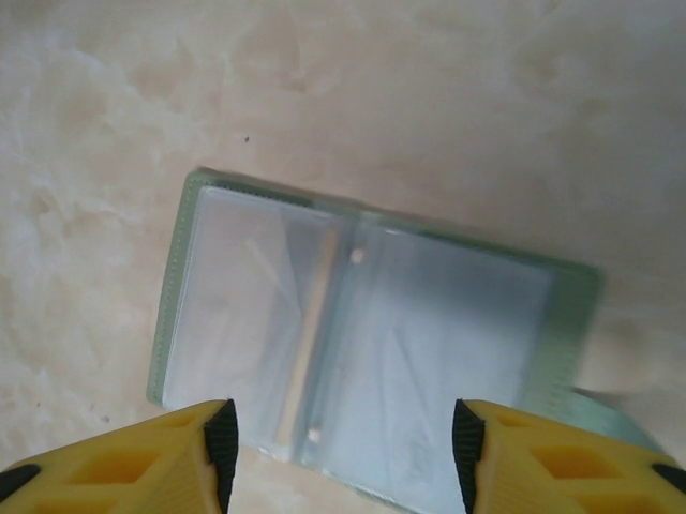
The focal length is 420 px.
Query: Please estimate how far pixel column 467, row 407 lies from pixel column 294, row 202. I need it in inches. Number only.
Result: 4.0
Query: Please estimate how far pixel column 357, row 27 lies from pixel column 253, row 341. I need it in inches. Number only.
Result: 4.9
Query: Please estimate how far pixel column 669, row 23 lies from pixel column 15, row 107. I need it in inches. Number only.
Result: 10.8
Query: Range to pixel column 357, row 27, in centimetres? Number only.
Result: 15.3
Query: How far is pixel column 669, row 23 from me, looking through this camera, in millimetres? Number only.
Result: 124
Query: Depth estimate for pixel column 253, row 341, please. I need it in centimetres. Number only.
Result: 16.5
